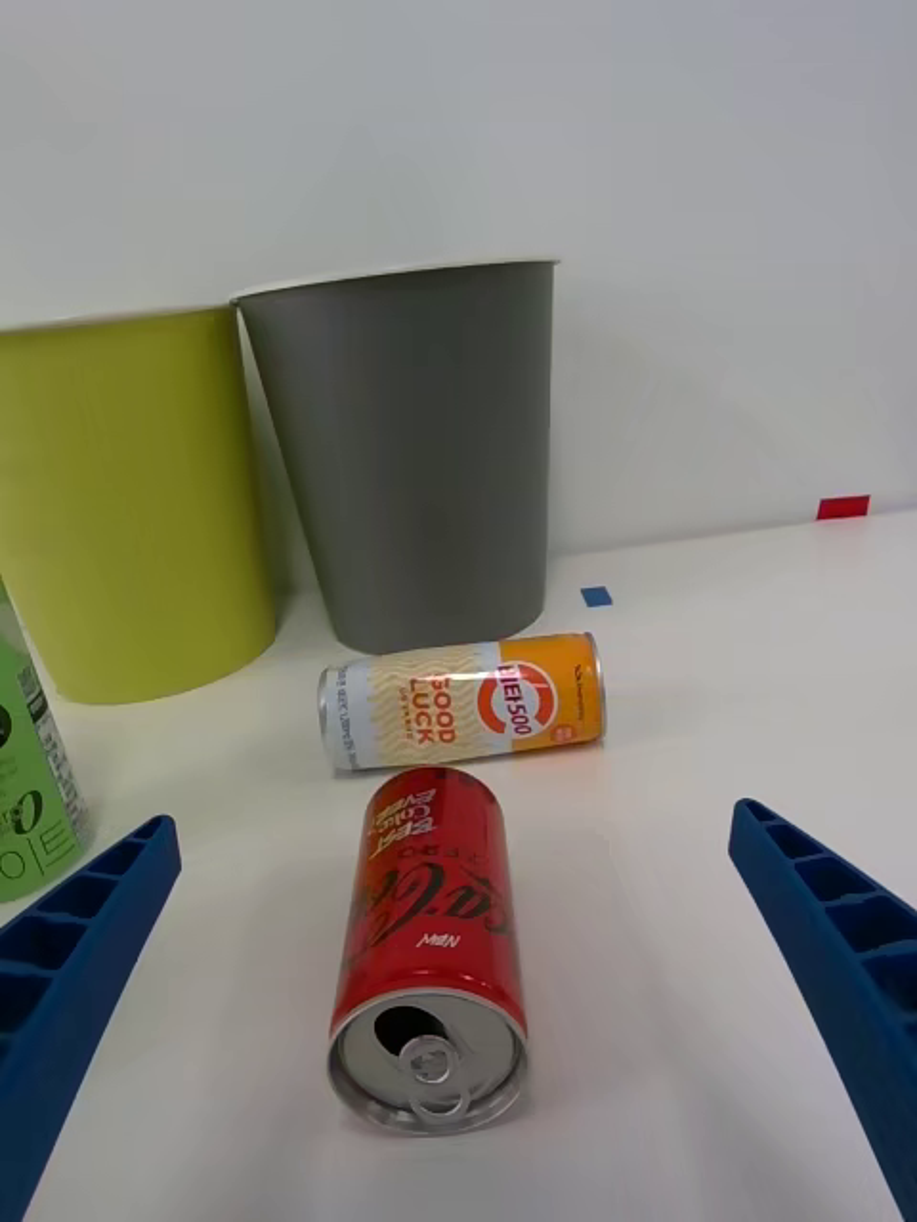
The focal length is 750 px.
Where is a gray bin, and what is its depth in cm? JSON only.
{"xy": [413, 449], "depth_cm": 43.1}
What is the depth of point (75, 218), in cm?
51.0
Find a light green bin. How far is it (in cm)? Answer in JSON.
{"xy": [130, 505], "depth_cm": 43.1}
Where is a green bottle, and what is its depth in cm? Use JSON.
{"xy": [29, 774], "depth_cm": 30.6}
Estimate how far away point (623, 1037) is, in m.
0.220
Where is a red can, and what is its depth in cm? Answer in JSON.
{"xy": [428, 942], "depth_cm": 19.5}
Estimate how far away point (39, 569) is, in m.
0.440
